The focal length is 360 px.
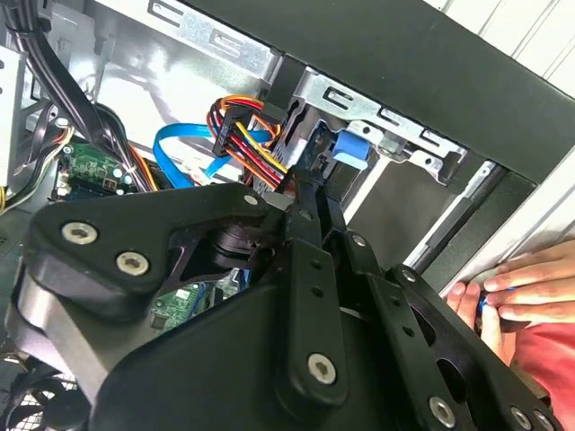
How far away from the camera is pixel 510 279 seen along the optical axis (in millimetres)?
398

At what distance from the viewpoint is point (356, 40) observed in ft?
0.416

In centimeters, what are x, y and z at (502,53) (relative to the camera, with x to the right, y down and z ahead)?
(8.2, -6.1, 13.3)

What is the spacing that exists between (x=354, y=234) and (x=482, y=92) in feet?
0.255

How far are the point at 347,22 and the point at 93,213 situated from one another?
0.339 feet

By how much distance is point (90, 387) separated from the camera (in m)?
0.061

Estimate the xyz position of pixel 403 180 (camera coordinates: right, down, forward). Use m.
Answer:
(0.083, -0.023, 0.250)

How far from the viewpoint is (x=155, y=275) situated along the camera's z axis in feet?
0.226

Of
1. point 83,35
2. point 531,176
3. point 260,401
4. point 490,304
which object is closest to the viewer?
point 260,401

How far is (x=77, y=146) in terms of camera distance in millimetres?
299

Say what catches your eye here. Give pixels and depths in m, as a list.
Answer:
- blue carrier [347,148]: 0.164 m

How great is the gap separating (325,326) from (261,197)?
0.178 ft

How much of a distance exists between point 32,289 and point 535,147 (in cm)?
18.4

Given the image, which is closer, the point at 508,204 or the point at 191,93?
the point at 508,204

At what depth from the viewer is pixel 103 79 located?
28.7 cm

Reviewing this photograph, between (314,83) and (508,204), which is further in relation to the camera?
(508,204)

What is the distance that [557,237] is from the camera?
1.362 feet

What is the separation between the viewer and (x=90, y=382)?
0.061 metres
